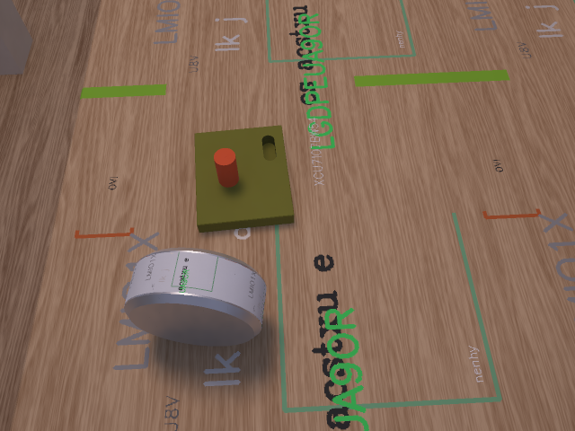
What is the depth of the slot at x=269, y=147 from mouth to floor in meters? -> 0.01m.
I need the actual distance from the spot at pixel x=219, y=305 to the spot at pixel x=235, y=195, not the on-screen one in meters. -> 0.13m.
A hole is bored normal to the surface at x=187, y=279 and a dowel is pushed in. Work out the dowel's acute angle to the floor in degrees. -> 87 degrees.
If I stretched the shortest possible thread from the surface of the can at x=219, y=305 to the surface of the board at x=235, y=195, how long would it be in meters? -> 0.05m.
